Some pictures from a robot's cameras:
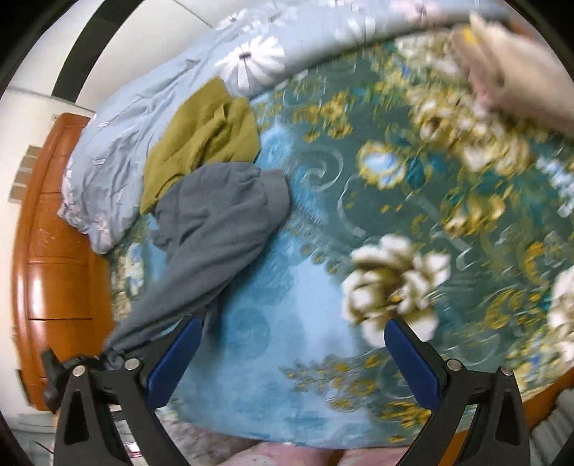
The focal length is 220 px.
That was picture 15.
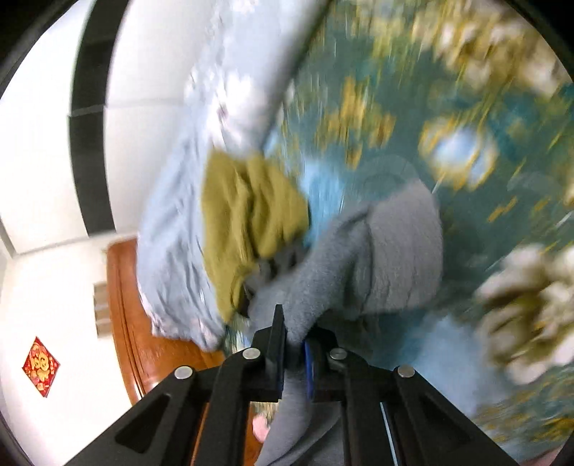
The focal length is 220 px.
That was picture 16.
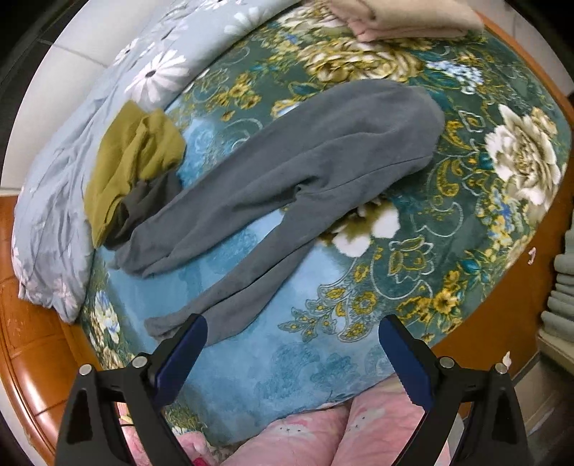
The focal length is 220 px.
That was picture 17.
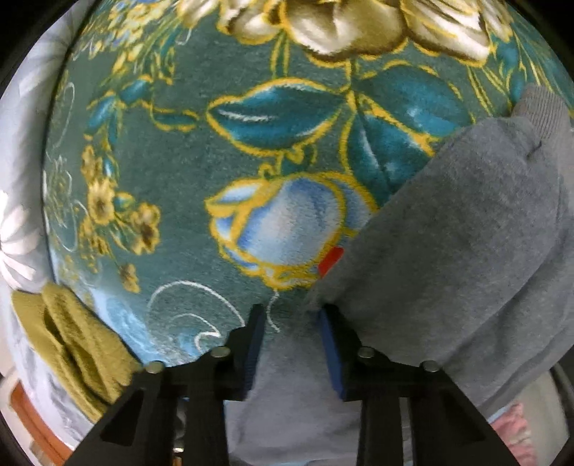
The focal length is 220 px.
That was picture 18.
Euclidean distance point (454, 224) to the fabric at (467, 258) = 2.1 centimeters
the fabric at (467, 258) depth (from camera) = 8.4 centimeters
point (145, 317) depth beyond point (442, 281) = 5.9 centimeters
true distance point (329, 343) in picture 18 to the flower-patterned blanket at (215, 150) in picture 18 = 10.0 centimeters
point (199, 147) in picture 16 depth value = 54.1 centimeters
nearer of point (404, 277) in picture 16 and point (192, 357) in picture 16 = point (404, 277) in picture 16
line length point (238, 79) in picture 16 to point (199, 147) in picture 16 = 25.5 centimeters
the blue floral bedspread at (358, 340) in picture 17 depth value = 33.2 centimeters
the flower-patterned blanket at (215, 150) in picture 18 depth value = 9.2 centimeters
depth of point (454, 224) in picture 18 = 8.2 centimeters
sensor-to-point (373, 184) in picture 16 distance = 25.1 centimeters
